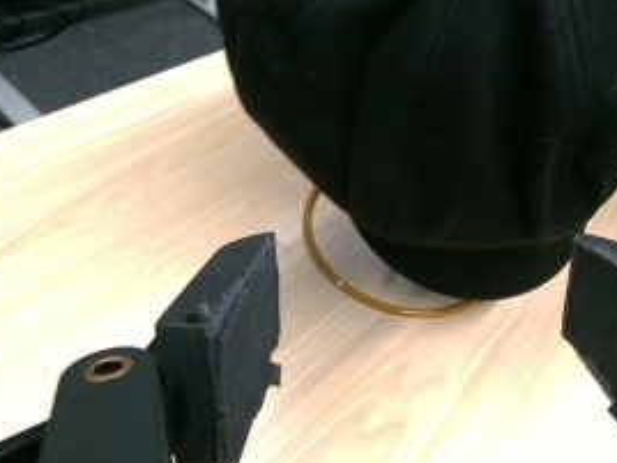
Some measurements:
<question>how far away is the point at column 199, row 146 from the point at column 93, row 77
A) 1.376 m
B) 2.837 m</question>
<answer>A</answer>
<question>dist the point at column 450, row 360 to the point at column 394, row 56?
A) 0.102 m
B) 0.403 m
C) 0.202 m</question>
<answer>C</answer>
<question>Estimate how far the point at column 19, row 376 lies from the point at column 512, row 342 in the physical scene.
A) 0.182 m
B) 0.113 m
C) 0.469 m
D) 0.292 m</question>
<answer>D</answer>
